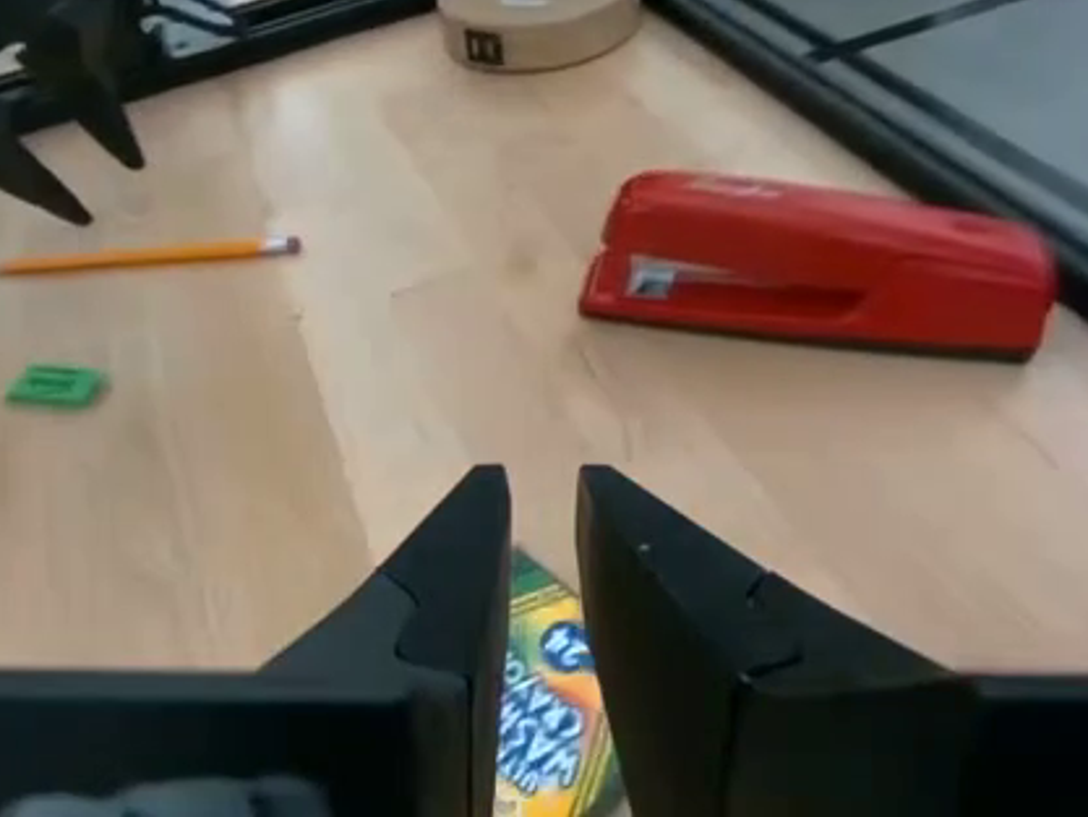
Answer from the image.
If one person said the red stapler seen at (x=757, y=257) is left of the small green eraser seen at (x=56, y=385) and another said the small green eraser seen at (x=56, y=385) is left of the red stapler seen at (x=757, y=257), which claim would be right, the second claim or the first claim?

The second claim

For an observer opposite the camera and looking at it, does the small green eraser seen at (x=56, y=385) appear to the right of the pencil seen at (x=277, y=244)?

Yes

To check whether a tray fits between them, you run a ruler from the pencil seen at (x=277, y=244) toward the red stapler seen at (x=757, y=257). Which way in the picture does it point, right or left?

Right

